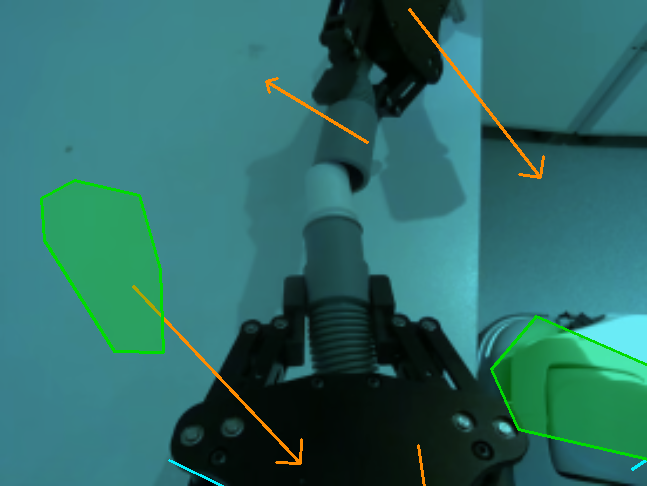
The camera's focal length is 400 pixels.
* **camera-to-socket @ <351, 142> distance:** 8 inches
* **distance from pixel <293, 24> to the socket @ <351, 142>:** 10 inches
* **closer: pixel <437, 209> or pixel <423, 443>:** pixel <423, 443>
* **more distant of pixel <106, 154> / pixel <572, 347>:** pixel <572, 347>
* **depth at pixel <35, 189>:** 11 inches
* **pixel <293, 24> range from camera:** 15 inches
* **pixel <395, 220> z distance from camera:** 11 inches
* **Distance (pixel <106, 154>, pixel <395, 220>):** 9 inches
